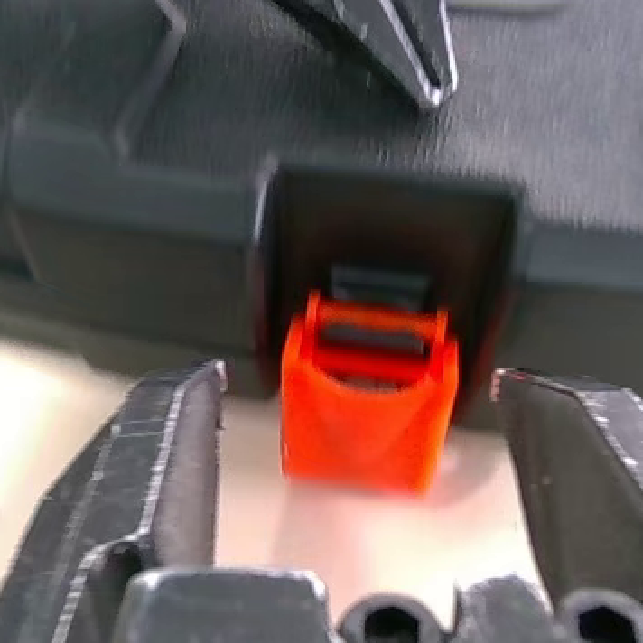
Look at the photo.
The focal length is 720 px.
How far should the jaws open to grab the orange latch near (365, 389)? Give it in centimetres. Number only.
3
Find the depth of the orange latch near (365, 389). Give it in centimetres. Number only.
12
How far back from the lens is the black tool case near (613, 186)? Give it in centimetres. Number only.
10
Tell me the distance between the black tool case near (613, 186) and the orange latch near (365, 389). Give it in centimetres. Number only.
5
